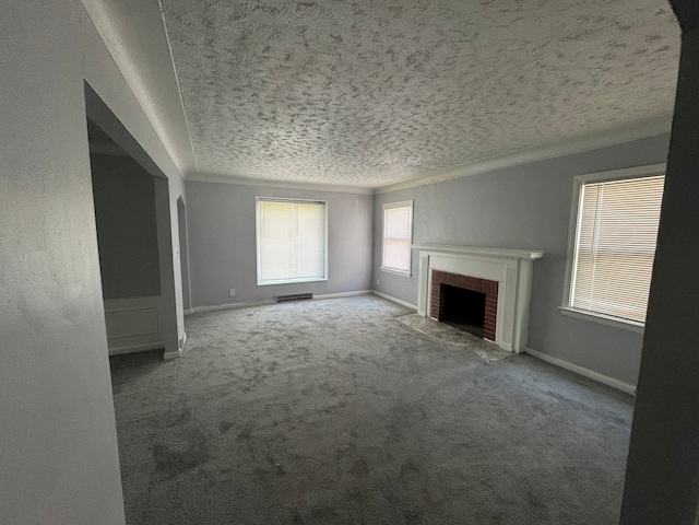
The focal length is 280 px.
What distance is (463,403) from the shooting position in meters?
2.53

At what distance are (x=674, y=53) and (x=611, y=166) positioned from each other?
1526 mm

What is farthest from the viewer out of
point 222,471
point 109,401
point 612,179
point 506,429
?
point 612,179

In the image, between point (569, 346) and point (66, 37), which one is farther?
point (569, 346)

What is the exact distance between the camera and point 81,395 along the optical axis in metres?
0.87

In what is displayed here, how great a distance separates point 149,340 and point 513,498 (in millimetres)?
4018

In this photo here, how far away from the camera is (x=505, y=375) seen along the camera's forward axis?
3.02 meters

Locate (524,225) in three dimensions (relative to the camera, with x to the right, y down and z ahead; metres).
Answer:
(2.20, -0.46, 3.56)

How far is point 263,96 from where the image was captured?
2094 millimetres

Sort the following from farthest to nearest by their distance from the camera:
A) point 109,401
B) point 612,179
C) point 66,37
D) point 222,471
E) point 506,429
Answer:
point 612,179 → point 506,429 → point 222,471 → point 109,401 → point 66,37

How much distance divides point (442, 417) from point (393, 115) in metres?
2.55

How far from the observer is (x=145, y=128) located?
217cm

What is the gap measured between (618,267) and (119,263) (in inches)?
213

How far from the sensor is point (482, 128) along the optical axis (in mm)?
2717

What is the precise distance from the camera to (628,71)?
174cm

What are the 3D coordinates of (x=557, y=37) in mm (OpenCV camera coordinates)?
(1045, -1127, 1427)

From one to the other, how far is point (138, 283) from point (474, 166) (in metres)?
4.73

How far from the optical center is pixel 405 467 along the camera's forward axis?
1.83 metres

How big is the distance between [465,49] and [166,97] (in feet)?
6.76

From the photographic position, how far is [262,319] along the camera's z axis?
15.6ft

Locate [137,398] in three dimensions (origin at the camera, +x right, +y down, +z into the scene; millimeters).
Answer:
(-1876, 1201, 2508)

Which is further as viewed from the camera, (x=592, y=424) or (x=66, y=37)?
(x=592, y=424)

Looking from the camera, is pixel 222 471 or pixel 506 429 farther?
pixel 506 429
